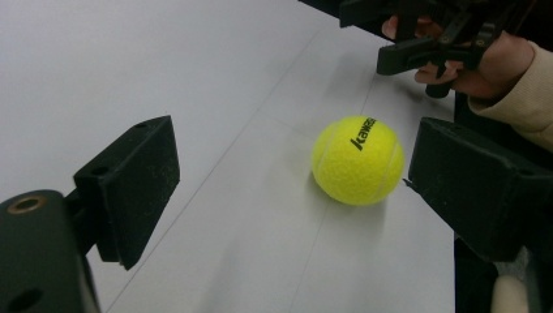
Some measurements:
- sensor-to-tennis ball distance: 0.185 m.
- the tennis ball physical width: 0.063 m.
